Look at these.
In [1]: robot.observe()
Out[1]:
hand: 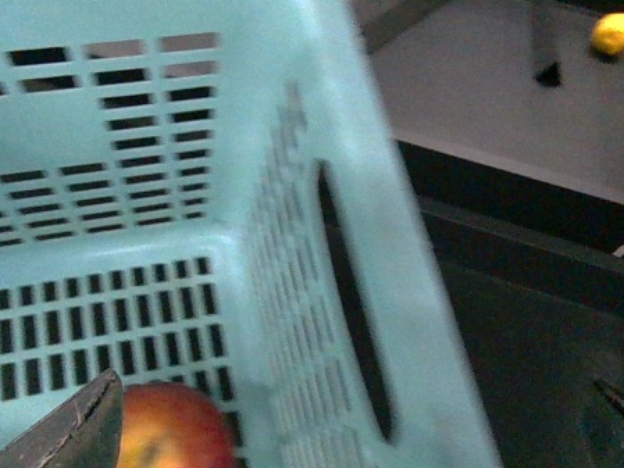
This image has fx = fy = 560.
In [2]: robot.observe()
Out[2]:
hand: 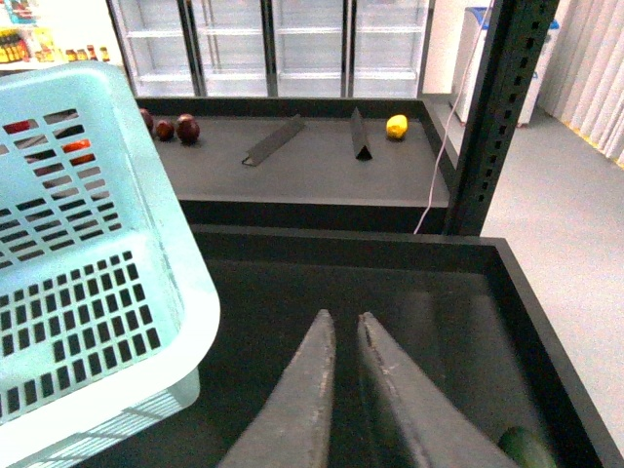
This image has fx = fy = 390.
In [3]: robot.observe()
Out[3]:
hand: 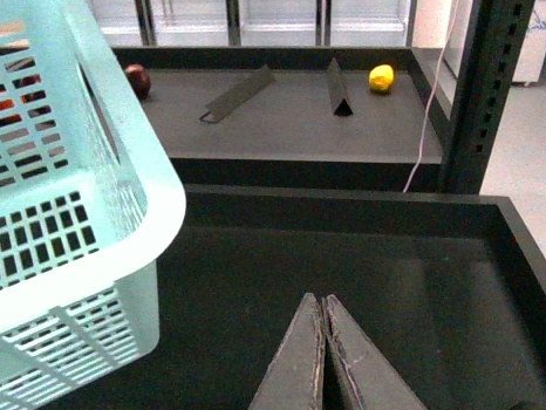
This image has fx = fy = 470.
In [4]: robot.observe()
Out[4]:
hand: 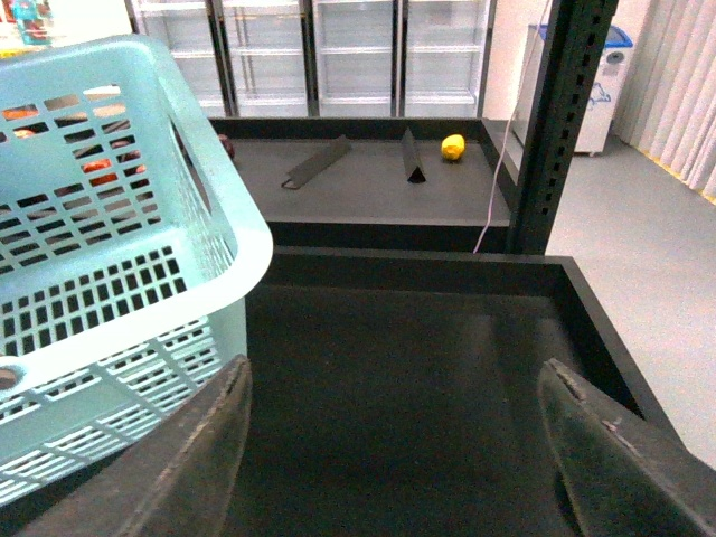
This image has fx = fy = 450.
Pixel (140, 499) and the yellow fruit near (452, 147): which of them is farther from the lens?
the yellow fruit near (452, 147)
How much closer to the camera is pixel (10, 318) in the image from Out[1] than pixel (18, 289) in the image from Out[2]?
67 mm
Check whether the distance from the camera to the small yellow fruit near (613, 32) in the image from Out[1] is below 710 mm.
no
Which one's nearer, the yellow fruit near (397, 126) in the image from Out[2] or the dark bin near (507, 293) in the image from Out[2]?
the dark bin
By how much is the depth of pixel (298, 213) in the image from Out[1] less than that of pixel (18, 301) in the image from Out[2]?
141 mm
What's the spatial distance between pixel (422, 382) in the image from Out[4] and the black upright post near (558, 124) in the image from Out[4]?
423 mm
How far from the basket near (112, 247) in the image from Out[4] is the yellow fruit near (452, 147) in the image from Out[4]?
1025 mm
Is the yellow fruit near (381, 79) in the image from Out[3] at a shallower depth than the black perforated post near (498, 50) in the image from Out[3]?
no
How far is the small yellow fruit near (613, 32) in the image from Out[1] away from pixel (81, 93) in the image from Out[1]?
1042 mm
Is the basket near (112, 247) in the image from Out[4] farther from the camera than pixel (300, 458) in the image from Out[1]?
yes
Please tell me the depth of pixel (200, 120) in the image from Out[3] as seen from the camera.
1146 mm
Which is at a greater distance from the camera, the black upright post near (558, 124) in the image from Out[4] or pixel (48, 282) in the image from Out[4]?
the black upright post near (558, 124) in the image from Out[4]
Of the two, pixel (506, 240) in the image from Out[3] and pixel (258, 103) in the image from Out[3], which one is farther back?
pixel (258, 103) in the image from Out[3]
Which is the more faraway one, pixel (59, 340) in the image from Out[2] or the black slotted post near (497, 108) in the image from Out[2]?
the black slotted post near (497, 108) in the image from Out[2]
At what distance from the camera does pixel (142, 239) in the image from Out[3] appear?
195 mm
